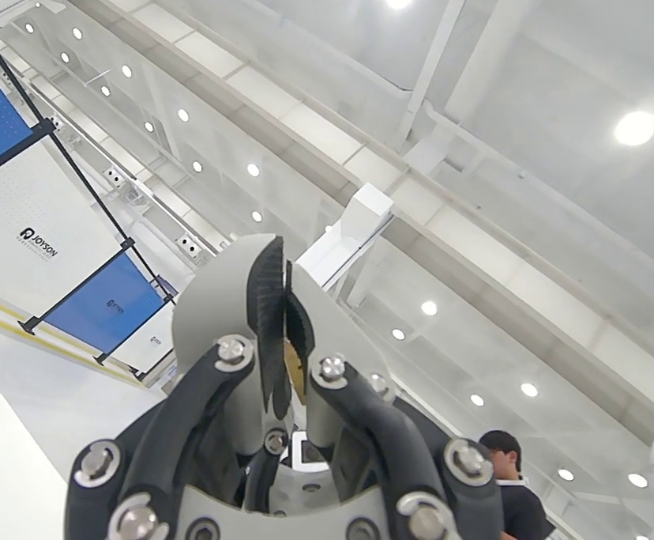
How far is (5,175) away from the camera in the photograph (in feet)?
6.58

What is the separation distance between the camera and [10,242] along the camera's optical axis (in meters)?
2.31

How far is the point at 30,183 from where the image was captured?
216.7cm

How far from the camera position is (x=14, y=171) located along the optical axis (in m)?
2.04

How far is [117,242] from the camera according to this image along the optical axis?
314.9 centimetres

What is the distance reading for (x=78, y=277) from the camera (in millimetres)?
3045

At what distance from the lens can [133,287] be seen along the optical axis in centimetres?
373.7

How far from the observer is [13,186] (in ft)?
6.84

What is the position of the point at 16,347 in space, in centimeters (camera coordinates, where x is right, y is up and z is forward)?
(-215.6, -54.0, 239.6)

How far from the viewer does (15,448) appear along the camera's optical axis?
1.510ft
